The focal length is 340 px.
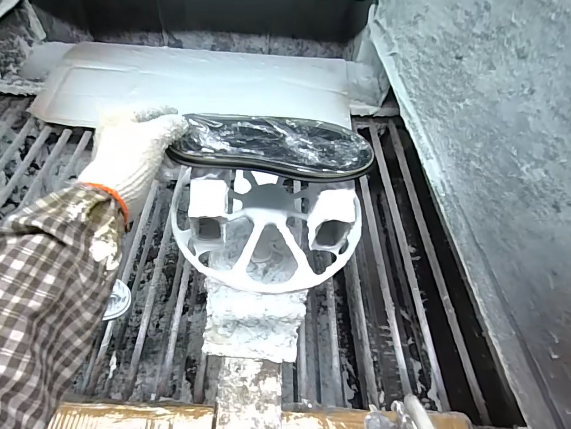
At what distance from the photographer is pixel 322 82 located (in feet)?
3.816

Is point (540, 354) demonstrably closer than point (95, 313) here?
No

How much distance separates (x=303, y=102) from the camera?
1.116 metres

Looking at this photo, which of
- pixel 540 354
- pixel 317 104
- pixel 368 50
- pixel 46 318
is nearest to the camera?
pixel 46 318

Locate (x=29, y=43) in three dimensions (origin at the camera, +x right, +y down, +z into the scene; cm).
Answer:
(-94.6, -63.0, 116.0)

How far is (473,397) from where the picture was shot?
672 mm

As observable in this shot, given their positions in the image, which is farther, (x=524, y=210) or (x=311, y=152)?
(x=524, y=210)

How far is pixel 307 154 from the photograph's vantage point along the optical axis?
16.36 inches

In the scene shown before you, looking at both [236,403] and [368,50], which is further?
[368,50]

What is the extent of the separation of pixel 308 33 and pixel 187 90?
0.805m

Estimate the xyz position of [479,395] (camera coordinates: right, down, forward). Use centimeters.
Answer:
(35.1, 33.3, 66.2)

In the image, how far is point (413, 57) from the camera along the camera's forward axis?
0.930 meters

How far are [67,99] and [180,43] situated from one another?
0.795m

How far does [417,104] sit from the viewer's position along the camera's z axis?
89.0 cm

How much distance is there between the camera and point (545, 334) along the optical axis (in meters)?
0.498

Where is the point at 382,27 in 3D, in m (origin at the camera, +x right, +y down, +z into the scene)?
(0.310, -0.613, 1.146)

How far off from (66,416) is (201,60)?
1137 millimetres

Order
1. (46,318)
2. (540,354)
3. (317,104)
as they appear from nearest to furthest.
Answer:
(46,318)
(540,354)
(317,104)

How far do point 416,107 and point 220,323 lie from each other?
0.709 meters

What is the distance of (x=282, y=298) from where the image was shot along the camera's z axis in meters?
0.622

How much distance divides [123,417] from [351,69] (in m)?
1.224

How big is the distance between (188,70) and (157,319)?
3.006 feet

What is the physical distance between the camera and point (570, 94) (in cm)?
48.9
